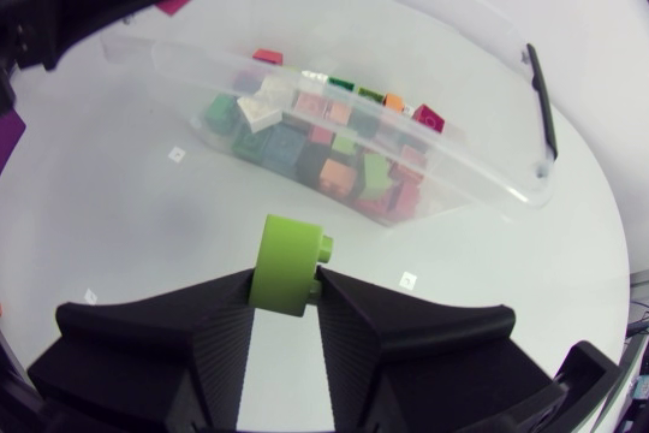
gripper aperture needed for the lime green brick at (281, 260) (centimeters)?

1.8cm

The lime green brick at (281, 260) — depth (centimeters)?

8.1cm

